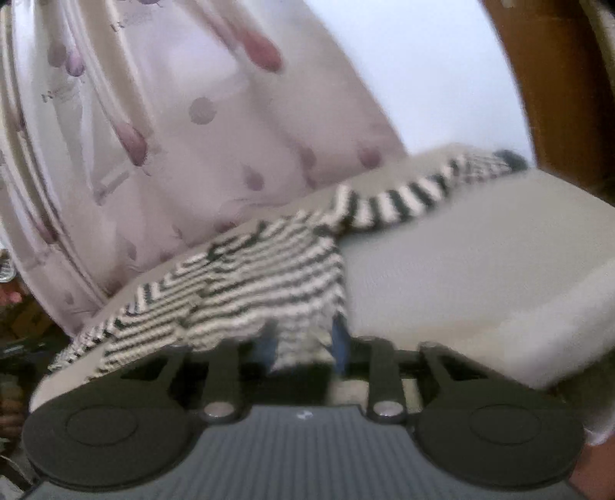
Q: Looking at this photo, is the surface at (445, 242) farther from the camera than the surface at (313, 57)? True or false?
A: False.
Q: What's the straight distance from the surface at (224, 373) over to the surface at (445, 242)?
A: 282 millimeters.
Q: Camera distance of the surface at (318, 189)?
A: 706 millimeters.
